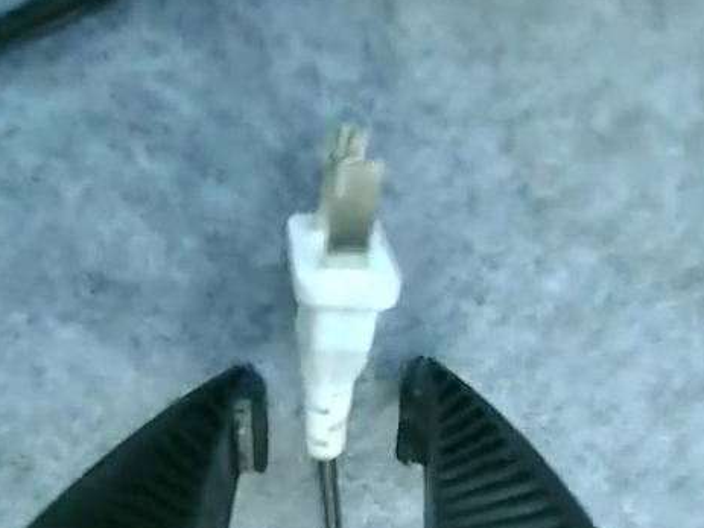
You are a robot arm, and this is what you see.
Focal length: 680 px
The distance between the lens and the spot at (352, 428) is 123 millimeters.
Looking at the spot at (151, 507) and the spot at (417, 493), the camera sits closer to the spot at (151, 507).
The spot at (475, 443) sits 100 millimeters from the camera.
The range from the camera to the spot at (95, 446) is 120 millimeters.
